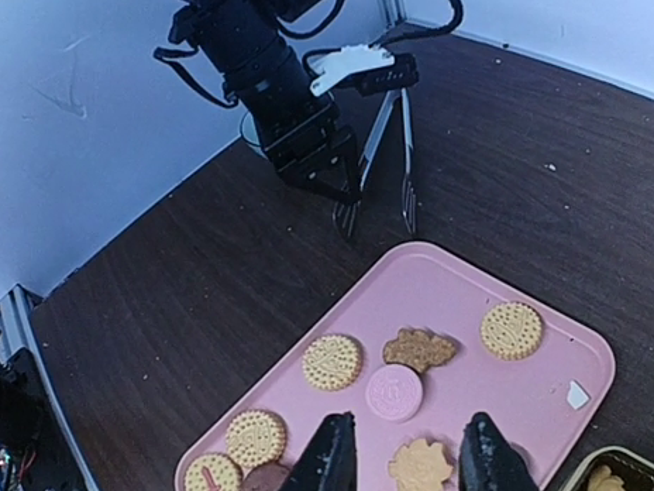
1. Should the camera pan right to bring the tan cookie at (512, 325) to the centre of the shot?
Yes.
2. To slide the tan cookie to the horizontal centre of the photo, which way should it move, right or left?
Left.
